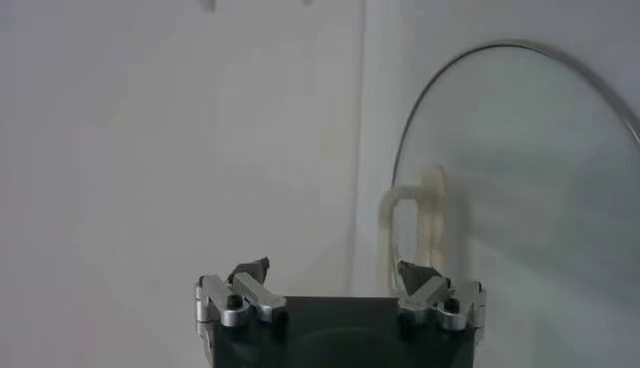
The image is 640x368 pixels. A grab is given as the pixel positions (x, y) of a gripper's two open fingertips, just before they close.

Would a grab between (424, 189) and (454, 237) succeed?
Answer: No

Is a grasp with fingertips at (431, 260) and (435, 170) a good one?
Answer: Yes

